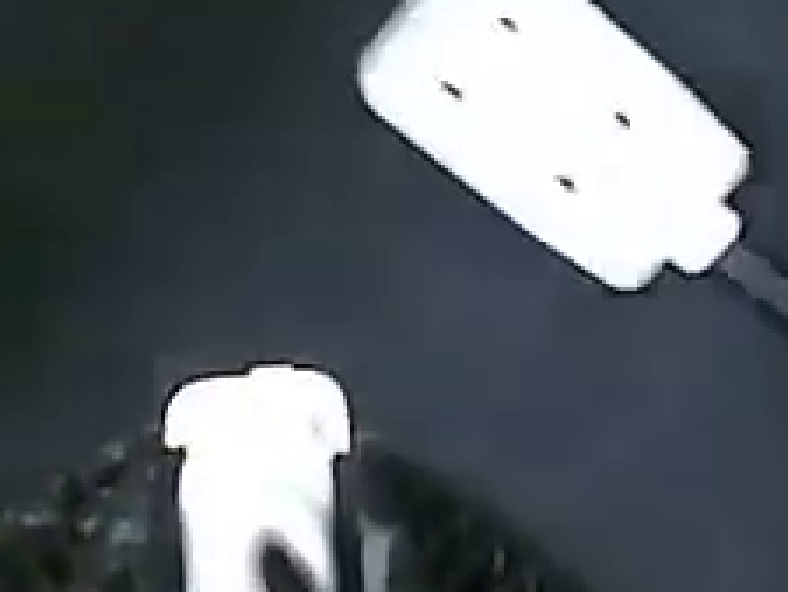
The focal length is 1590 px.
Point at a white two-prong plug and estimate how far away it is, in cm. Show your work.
Position in the image: (260, 467)
Opposite edges: (179, 530), (333, 519)
Size in pixels = sqrt((333 - 179)**2 + (530 - 519)**2) = 154 px
Physical size ~ 1.2 cm
Depth = focal length * physical size / size in pixels = 1590 * 1.2 / 154 = 12.4 cm
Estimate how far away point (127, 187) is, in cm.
24.4
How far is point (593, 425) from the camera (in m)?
0.252
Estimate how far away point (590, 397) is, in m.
0.251
